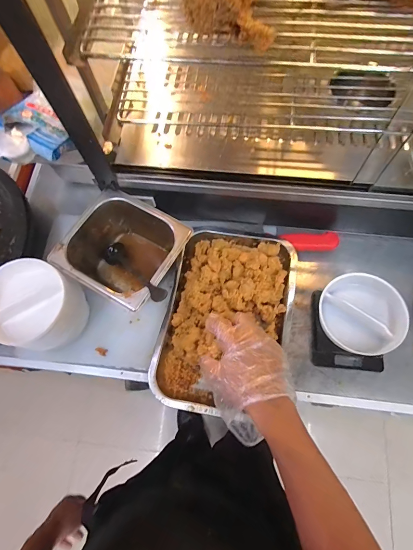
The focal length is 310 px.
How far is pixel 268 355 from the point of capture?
15.05 inches

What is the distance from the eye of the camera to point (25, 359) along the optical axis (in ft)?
1.734

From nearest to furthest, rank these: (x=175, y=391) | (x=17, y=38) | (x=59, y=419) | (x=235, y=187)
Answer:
1. (x=17, y=38)
2. (x=175, y=391)
3. (x=235, y=187)
4. (x=59, y=419)

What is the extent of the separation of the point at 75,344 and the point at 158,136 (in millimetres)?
384

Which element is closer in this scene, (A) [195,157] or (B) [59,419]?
(A) [195,157]

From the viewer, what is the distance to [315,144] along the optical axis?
52.3 centimetres

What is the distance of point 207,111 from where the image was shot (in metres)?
0.553

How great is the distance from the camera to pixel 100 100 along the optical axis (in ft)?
1.501

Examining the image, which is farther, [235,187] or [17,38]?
[235,187]

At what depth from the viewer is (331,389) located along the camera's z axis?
0.471m

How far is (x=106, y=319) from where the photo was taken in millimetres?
530

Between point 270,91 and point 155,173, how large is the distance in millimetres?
259

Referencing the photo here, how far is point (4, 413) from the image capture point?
6.231 ft

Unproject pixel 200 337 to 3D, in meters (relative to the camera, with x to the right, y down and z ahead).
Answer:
(-0.008, 0.093, 0.461)

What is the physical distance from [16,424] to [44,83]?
2175 mm

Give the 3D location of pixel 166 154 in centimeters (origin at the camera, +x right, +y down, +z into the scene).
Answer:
(-6.7, -20.4, 52.5)

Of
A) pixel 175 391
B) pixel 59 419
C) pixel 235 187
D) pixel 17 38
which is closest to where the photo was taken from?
pixel 17 38

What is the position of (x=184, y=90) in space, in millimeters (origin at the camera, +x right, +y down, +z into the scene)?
(-42, -343, 576)

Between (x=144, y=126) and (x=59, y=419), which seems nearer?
(x=144, y=126)

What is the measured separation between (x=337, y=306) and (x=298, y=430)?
0.758 ft

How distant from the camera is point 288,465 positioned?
0.331m

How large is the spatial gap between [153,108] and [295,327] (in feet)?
1.513

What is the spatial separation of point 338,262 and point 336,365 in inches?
7.04
